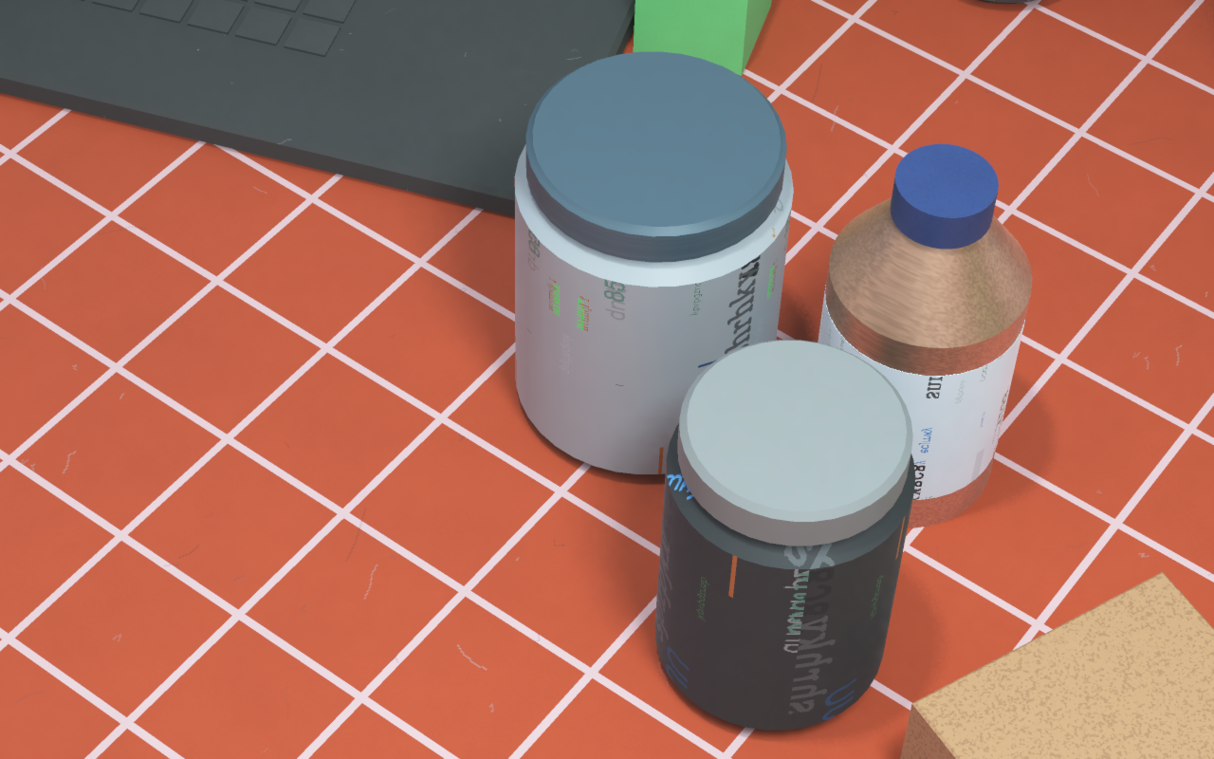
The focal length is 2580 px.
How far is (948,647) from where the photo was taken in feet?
2.606

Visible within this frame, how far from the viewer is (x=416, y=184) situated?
907 mm

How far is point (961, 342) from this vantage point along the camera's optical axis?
29.77 inches

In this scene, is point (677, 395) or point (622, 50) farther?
point (622, 50)

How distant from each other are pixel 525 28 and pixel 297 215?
4.60 inches

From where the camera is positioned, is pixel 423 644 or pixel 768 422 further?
pixel 423 644

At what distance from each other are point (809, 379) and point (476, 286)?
0.195m

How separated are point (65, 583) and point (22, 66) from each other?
224 millimetres

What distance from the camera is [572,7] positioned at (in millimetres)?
961

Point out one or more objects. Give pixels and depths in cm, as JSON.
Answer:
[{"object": "jar", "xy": [643, 248], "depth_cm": 75.1}]

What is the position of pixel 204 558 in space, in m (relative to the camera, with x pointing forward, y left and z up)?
(0.809, 0.126, -0.056)

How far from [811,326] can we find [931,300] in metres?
0.128

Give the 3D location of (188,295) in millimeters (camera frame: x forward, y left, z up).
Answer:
(880, 143, 29)

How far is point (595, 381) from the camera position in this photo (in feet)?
2.615

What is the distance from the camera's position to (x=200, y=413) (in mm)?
847

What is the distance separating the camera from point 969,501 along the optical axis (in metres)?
0.827

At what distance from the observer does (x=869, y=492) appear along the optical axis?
2.285 feet

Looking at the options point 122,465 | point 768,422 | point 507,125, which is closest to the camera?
point 768,422
